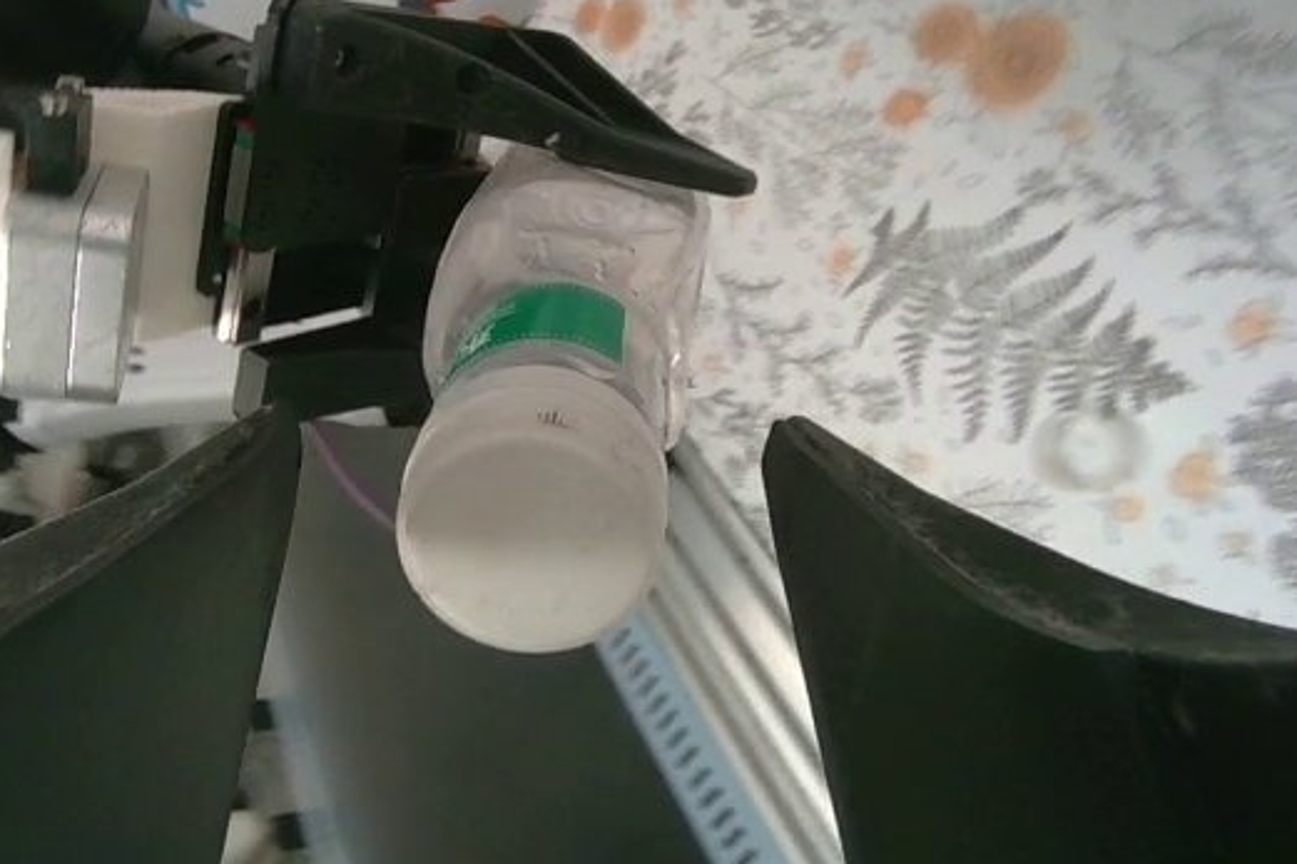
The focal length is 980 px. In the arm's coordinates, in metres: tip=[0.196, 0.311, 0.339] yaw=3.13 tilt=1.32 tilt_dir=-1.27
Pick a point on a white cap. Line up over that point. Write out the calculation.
White cap: at (531, 521)
Spot straight below the gripper: (528, 430)
Gap right in the image ≈ 0.005 m
Gap up in the image ≈ -0.014 m
Image right, in the arm's axes = (cos(yaw), sin(yaw)) = (cos(3.13), sin(3.13)) = (-1.000, 0.012)
Image up, in the arm's axes = (-sin(yaw), cos(yaw)) = (-0.012, -1.000)
Move = gap right × image right + gap up × image up = 0.005 × (-1.000, 0.012) + (-0.014) × (-0.012, -1.000) = (-0.005, 0.014) m
New position = tip + move = (0.196, 0.311) + (-0.005, 0.014) = (0.191, 0.325) m
Length of the move = √((-0.005)² + 0.014²) = 0.015 m
Lined up before moving (within 0.02 m)? 0.015 < 0.02, so yes
